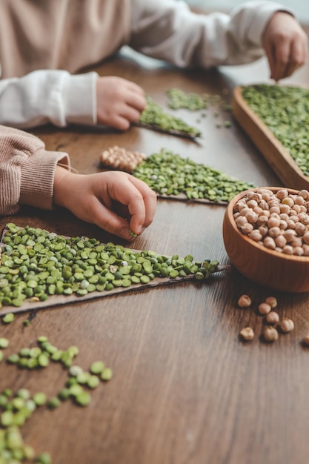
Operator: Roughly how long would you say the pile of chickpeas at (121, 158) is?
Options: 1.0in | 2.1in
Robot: 2.1in
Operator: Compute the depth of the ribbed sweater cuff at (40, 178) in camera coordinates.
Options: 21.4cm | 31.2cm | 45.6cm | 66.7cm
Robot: 66.7cm
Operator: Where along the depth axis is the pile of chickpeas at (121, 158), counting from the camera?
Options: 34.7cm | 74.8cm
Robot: 74.8cm
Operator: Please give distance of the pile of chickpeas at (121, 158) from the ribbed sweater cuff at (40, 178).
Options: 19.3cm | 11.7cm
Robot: 11.7cm
